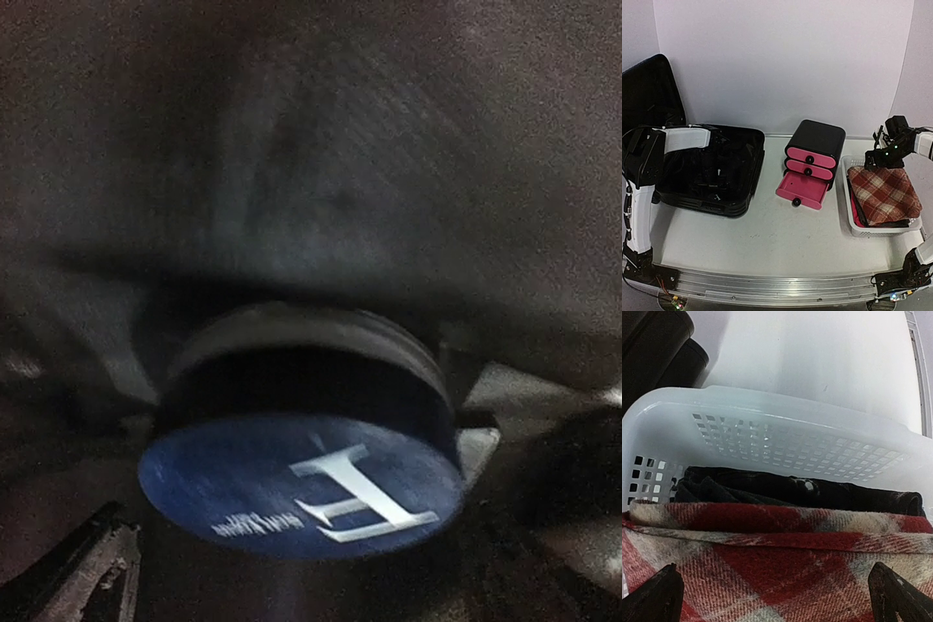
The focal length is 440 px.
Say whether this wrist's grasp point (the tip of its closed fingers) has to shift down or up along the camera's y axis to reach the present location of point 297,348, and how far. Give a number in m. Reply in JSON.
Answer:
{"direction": "up", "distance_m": 0.045}

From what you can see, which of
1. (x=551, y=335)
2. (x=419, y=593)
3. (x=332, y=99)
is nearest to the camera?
(x=332, y=99)

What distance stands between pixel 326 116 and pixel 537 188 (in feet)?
0.121

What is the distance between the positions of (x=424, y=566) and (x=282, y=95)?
0.472 feet

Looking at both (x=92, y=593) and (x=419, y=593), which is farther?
(x=419, y=593)

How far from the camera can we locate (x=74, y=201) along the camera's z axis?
0.233 ft

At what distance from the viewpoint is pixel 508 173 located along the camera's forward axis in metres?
0.065

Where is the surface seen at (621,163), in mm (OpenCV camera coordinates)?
(54, -25, 61)

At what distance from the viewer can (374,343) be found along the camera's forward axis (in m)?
0.075

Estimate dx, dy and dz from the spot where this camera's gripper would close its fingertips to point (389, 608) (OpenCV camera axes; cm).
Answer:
(2.9, 5.0, 3.2)

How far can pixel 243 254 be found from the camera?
0.250 feet

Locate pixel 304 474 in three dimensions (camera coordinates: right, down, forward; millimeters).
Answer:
(-1, 27, 70)

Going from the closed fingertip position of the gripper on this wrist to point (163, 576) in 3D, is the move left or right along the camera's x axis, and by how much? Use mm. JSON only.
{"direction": "left", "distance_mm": 46}

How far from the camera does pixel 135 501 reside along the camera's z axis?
0.394 ft

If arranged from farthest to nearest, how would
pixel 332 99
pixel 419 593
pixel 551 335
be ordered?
pixel 419 593, pixel 551 335, pixel 332 99

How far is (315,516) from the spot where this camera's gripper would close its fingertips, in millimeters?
19

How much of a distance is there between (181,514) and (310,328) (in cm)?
4.7

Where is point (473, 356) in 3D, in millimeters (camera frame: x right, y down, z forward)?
(34, 10, 88)

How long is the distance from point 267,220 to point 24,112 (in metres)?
0.047

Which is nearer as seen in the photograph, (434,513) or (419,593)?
(434,513)

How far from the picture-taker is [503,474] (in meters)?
0.119

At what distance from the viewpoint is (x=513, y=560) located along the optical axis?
6.8 cm

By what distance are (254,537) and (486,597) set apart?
0.054m

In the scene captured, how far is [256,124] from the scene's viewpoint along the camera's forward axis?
6.3 cm

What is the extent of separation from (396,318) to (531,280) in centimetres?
2.7

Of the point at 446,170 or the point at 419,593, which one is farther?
the point at 419,593

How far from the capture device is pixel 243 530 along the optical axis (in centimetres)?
8.4
